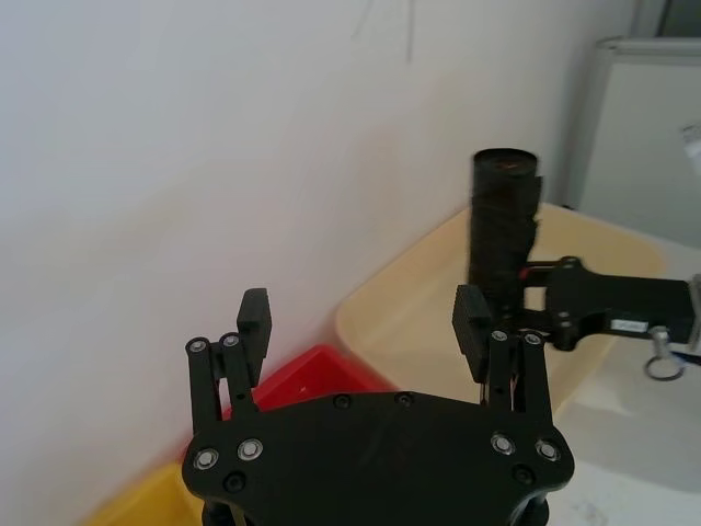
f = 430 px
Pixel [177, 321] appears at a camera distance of 0.356 meters.
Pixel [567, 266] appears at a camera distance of 0.342 meters.
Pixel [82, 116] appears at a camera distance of 0.254 meters.
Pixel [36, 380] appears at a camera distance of 0.284 meters.
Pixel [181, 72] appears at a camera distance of 0.288 meters.
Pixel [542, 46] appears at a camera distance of 0.659 meters.
